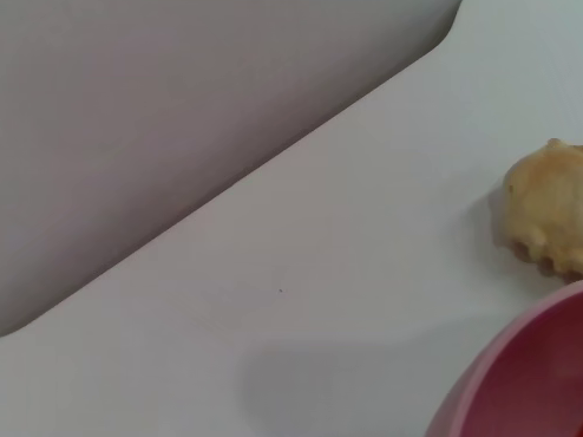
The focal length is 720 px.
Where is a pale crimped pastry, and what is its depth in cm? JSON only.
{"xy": [557, 188], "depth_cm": 33.6}
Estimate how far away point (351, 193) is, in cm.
41.2
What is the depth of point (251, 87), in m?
0.426
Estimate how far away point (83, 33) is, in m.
0.334
